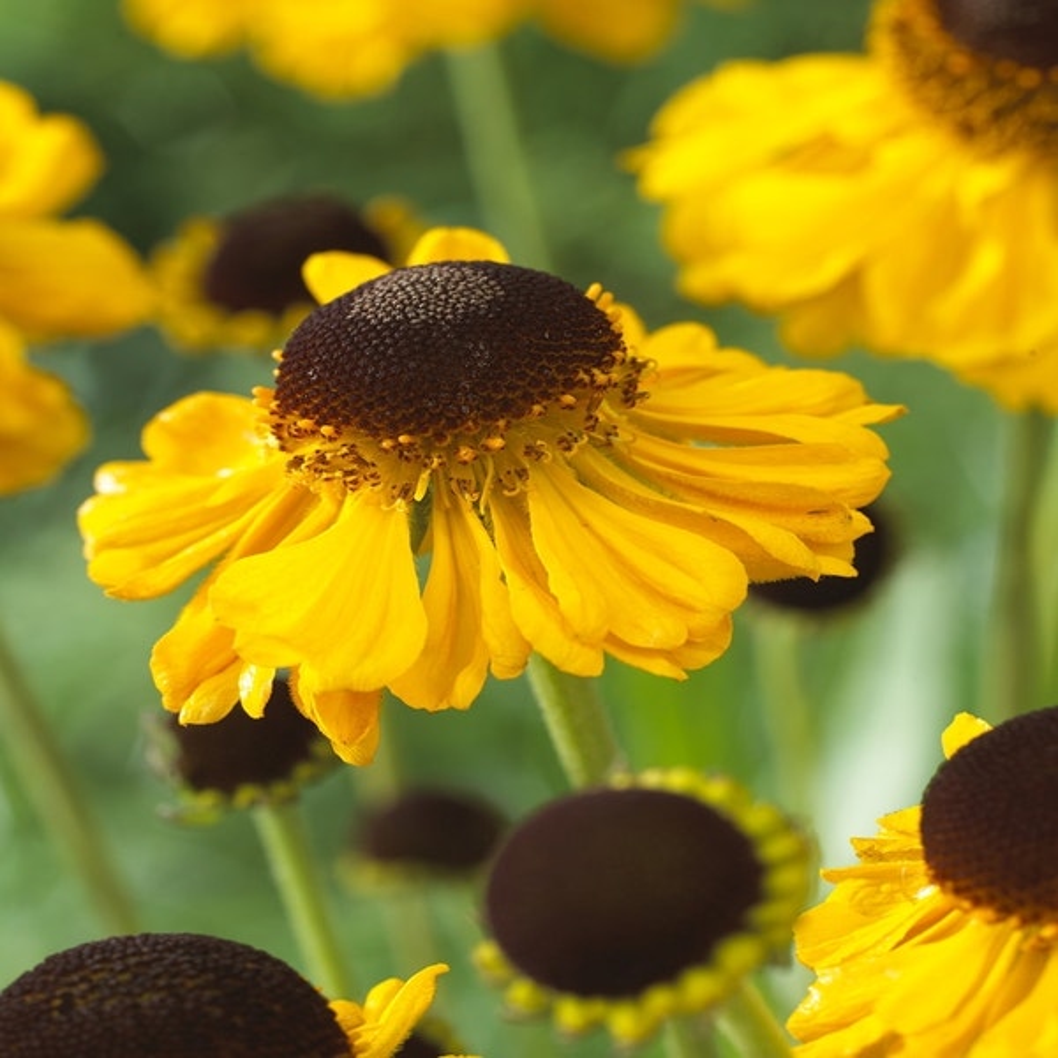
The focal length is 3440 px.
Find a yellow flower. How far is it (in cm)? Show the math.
Position in the image: (476, 491)
Edges: (89, 547), (893, 413)
Size in pixels = √((893 - 89)² + (547 - 413)²) = 815 px
Real size ≈ 5.1 cm
Distance from the camera = focal length · real size / size in pixels = 3440 · 5.1 / 815 = 21.5 cm
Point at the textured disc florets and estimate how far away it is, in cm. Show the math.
Position in the image: (445, 350)
Edges: (279, 374), (614, 328)
Size in pixels = √((614 - 279)² + (374 - 328)²) = 338 px
Real size ≈ 2.1 cm
Distance from the camera = focal length · real size / size in pixels = 3440 · 2.1 / 338 = 21.4 cm
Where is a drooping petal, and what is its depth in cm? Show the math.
Position in the image: (332, 602)
Edges: (224, 623), (417, 582)
Size in pixels = √((417 - 224)² + (623 - 582)²) = 197 px
Real size ≈ 1.2 cm
Distance from the camera = focal length · real size / size in pixels = 3440 · 1.2 / 197 = 21.0 cm
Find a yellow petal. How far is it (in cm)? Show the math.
Position in the image: (626, 566)
Edges: (529, 512), (718, 618)
Size in pixels = √((718 - 529)² + (618 - 512)²) = 217 px
Real size ≈ 1.3 cm
Distance from the camera = focal length · real size / size in pixels = 3440 · 1.3 / 217 = 20.6 cm
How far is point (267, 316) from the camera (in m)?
0.314
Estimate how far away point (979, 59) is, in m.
0.296
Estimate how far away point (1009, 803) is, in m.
0.189
